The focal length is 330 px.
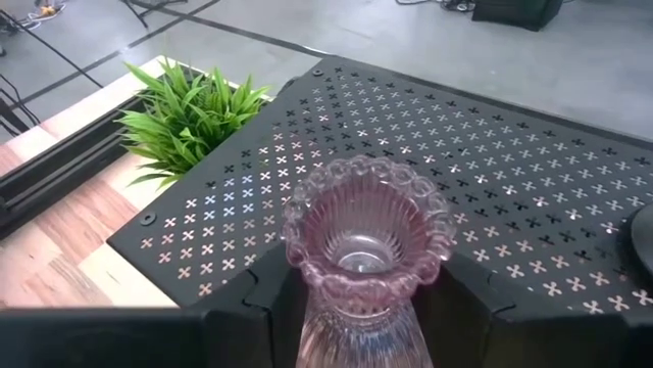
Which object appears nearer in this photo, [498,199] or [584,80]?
[498,199]

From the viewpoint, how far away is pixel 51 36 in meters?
2.742

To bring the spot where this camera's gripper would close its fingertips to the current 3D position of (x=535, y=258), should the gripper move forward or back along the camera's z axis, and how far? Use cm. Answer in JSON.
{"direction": "forward", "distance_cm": 4.6}

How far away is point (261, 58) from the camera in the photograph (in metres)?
2.240

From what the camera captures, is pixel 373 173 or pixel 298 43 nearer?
pixel 373 173

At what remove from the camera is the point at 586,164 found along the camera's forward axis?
18.9 cm

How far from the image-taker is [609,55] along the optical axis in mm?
1914

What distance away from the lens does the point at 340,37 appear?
2.339 m

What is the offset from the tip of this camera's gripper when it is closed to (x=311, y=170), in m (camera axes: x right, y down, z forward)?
(-0.020, -0.029, 0.095)

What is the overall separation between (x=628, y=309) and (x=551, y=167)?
0.082 metres

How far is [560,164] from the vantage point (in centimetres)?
19.1

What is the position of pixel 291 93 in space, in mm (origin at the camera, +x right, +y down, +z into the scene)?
(-28, -72, 258)

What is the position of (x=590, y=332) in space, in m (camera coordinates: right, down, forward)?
(0.031, 0.017, 0.039)

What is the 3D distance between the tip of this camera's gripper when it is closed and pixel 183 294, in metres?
0.100

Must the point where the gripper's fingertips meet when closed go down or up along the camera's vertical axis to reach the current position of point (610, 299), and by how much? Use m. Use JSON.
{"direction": "down", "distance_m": 0.029}

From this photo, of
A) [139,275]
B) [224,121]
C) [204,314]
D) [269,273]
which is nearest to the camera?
[204,314]

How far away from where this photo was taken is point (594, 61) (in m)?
1.891

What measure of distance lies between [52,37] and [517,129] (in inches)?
144.36

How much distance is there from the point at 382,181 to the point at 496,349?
1.73 inches

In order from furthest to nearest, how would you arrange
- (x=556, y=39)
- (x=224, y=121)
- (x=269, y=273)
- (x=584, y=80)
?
(x=556, y=39) > (x=584, y=80) > (x=224, y=121) > (x=269, y=273)

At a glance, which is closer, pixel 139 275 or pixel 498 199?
pixel 498 199

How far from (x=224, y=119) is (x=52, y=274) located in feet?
0.816

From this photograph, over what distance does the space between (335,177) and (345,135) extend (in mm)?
140

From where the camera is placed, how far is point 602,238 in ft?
0.519

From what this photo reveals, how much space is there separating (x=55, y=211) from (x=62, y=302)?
12.7 cm

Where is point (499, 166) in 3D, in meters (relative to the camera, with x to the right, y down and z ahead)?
(0.101, -0.012, 0.194)

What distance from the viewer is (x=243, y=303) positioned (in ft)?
0.200
